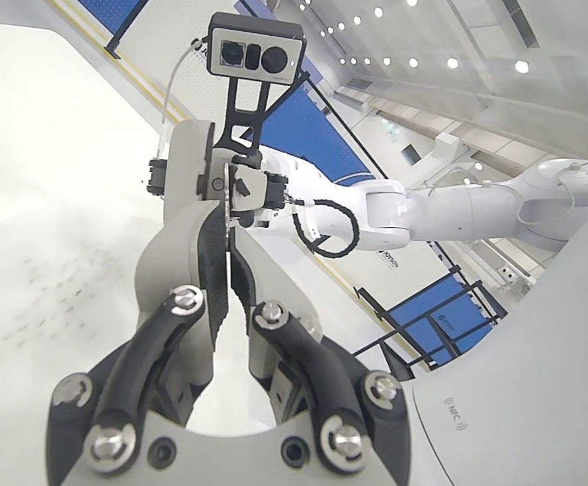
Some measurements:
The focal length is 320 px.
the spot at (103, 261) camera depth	32 cm
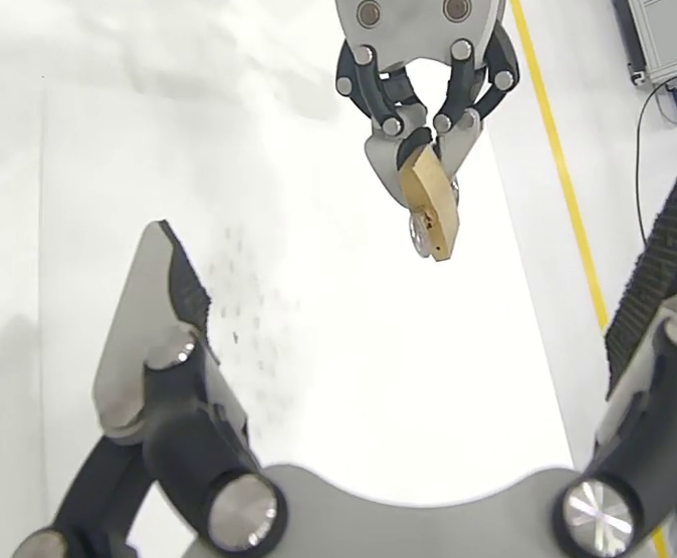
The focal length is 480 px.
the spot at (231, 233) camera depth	35 cm
